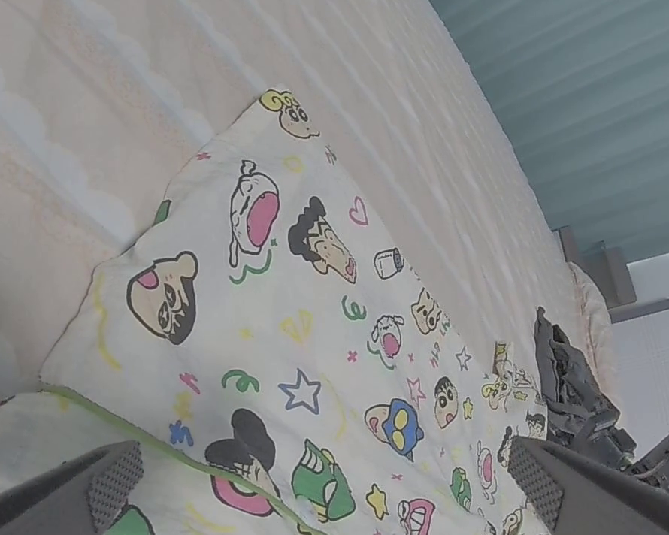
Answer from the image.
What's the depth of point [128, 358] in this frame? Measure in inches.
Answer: 4.9 inches.
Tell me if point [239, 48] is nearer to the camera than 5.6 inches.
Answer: Nope.
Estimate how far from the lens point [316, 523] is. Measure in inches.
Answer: 7.3 inches.
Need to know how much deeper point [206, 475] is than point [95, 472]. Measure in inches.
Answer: 3.1 inches.
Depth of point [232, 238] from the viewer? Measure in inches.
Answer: 7.5 inches.
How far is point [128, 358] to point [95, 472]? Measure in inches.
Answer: 2.3 inches.
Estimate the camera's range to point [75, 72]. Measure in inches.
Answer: 6.0 inches.
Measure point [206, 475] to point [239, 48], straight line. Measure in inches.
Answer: 10.5 inches.
